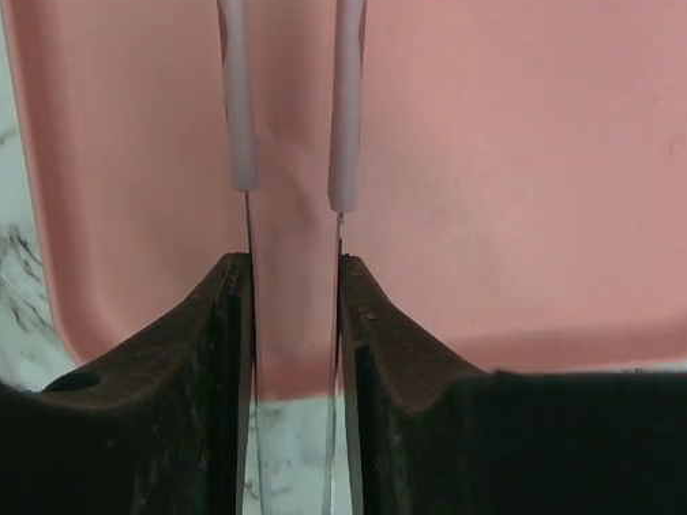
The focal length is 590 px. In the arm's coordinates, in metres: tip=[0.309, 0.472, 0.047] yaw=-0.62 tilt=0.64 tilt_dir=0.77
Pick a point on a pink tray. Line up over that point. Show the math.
Pink tray: at (584, 66)
Going straight down, the gripper lands at: (290, 236)
Gap right in the image ≈ 0.085 m
Gap up in the image ≈ 0.047 m
Image right, in the arm's axes = (cos(yaw), sin(yaw)) = (cos(-0.62), sin(-0.62)) = (0.814, -0.581)
Image up, in the arm's axes = (-sin(yaw), cos(yaw)) = (0.581, 0.814)
Move = gap right · image right + gap up · image up = 0.085 · (0.814, -0.581) + 0.047 · (0.581, 0.814) = (0.096, -0.011) m
New position = tip + move = (0.309, 0.472) + (0.096, -0.011) = (0.405, 0.461) m
Distance to move = √(0.096² + (-0.011)²) = 0.097 m
Lined up before moving (within 0.02 m)? 0.097 ≥ 0.02, so no
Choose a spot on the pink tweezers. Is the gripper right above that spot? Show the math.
Pink tweezers: at (231, 25)
Going straight down, the gripper lands at: (290, 236)
Gap right in the image ≈ -0.014 m
Gap up in the image ≈ 0.059 m
Image right, in the arm's axes = (cos(yaw), sin(yaw)) = (cos(-0.62), sin(-0.62)) = (0.814, -0.581)
Image up, in the arm's axes = (-sin(yaw), cos(yaw)) = (0.581, 0.814)
Move = gap right · image right + gap up · image up = -0.014 · (0.814, -0.581) + 0.059 · (0.581, 0.814) = (0.023, 0.056) m
New position = tip + move = (0.309, 0.472) + (0.023, 0.056) = (0.332, 0.528) m
Distance to move = √(0.023² + 0.056²) = 0.061 m
Lined up (within 0.02 m)? 0.061 ≥ 0.02, so no
